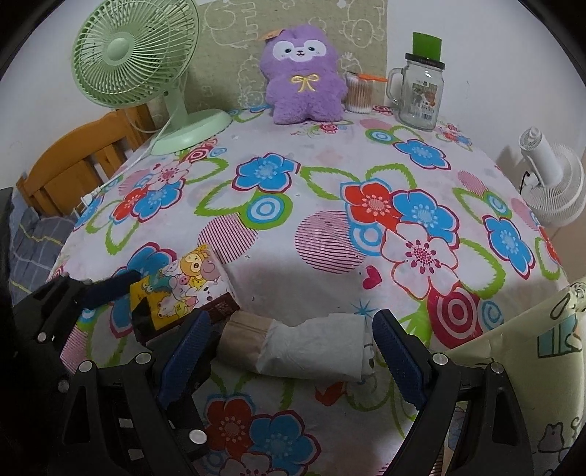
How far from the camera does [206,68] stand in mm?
344

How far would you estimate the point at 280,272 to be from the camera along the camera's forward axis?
162 mm

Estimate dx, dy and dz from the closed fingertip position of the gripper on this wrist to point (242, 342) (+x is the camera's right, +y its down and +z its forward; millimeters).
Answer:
(-28, 14, -13)

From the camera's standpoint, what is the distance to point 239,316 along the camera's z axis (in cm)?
12.8

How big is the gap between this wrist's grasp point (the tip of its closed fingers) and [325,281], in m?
0.037

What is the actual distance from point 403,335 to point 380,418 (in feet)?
0.193

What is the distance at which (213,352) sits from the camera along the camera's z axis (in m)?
0.120

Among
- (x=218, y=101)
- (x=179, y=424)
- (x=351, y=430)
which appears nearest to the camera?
(x=179, y=424)

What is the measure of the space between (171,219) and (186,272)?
0.103 metres

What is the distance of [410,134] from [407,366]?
1.186 ft

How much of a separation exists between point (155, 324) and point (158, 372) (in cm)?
6.8

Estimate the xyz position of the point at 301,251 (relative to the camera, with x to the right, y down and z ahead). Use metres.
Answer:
(0.008, 0.000, 0.172)

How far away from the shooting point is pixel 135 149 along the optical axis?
1.436 feet

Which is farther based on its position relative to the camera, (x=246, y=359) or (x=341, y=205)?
(x=341, y=205)

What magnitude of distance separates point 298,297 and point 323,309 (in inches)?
0.74

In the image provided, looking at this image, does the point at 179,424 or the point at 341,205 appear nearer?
the point at 179,424

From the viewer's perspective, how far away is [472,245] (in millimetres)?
160

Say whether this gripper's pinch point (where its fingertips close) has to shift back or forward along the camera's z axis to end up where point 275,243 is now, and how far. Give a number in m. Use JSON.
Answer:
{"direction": "forward", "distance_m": 0.049}

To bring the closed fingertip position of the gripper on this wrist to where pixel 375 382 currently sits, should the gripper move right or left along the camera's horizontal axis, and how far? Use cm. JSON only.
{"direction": "right", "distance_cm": 4.8}

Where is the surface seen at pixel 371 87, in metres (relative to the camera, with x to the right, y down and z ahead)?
(0.146, -0.297, 0.312)

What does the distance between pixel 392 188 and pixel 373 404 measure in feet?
0.646

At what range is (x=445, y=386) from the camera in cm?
5.2

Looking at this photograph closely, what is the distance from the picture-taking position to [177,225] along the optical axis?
204 mm

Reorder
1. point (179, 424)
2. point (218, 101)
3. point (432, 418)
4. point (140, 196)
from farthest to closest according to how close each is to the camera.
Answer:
point (218, 101) > point (140, 196) > point (179, 424) > point (432, 418)

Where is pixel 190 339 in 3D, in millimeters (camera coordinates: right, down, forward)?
(-45, 39, 88)

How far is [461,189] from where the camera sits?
0.687 ft

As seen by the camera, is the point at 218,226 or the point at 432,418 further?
the point at 218,226
